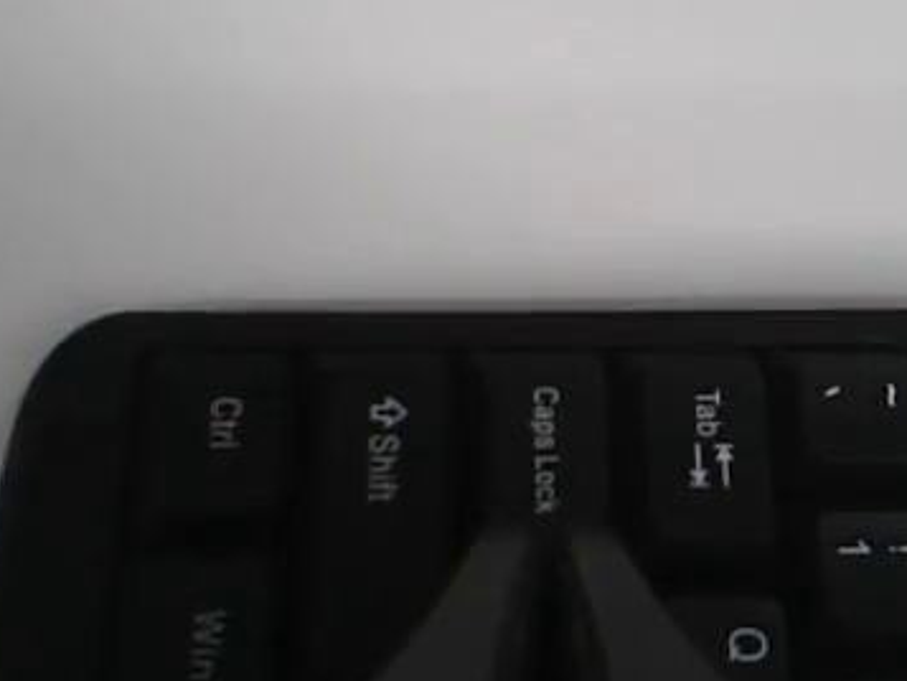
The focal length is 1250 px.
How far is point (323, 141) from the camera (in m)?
0.18
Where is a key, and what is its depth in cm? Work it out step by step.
Location: (544, 423)
Edge pixels: (478, 439), (608, 439)
Size in pixels = 608 - 478 = 130 px
Actual size ≈ 1.5 cm
Distance from the camera = focal length * actual size / size in pixels = 1250 * 1.5 / 130 = 14.4 cm
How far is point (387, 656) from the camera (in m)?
0.14
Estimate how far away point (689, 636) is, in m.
0.14
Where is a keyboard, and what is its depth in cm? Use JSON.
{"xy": [905, 522], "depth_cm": 14.4}
